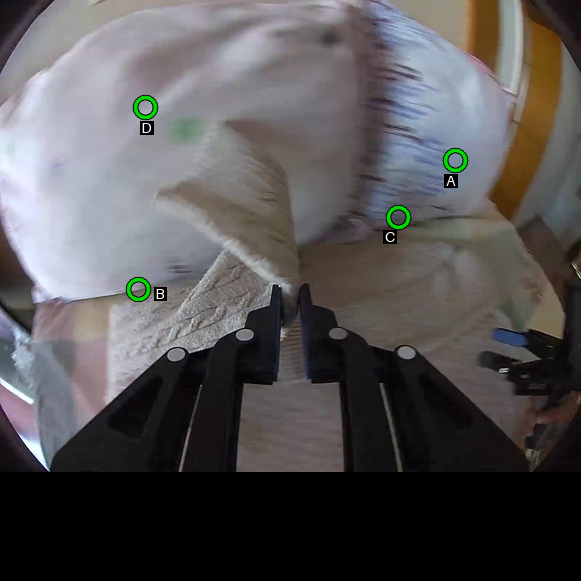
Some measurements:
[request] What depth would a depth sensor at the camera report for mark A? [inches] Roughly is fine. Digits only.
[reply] 10
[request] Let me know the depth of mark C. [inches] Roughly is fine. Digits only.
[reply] 13
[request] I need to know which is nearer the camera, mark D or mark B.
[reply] mark D
